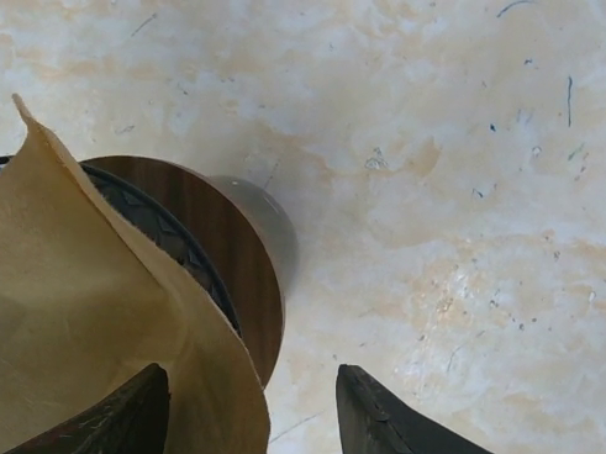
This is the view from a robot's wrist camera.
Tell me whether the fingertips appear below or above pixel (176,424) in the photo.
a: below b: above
b: above
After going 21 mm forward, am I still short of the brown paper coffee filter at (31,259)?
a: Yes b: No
b: No
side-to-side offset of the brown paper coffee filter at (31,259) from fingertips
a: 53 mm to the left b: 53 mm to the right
a: 53 mm to the left
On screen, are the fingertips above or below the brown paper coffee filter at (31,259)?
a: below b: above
a: below
